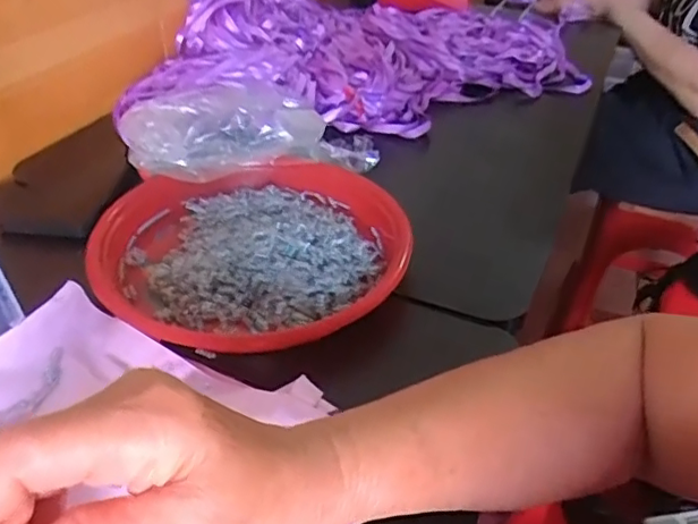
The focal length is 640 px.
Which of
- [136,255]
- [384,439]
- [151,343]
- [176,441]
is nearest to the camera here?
[176,441]

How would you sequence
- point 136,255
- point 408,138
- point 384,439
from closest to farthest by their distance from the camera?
point 384,439 < point 136,255 < point 408,138

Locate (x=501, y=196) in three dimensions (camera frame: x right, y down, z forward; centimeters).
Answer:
(17.8, -7.6, 74.7)

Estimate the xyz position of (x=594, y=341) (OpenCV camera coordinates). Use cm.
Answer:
(13.6, 4.4, 35.6)

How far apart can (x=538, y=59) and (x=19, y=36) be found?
2.025ft

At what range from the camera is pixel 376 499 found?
10.39 inches

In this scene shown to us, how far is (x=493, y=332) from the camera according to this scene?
462mm

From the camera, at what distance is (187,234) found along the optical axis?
0.532 meters

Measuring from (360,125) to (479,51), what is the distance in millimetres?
226

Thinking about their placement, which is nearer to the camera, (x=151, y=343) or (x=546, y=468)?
(x=546, y=468)

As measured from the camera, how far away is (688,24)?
1040 millimetres

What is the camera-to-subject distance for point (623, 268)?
5.335ft

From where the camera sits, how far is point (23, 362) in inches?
15.79

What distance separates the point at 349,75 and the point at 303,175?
0.169 meters

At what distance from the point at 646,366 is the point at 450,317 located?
158 mm

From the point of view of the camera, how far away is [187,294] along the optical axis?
45.8cm

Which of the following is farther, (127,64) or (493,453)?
(127,64)

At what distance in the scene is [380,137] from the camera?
0.708 m

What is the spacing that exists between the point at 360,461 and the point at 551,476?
114 millimetres

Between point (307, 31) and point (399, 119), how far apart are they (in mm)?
166

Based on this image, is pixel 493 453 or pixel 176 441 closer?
pixel 176 441

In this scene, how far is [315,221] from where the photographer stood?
522 mm

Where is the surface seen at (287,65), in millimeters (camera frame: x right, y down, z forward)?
(-67, -214, 698)
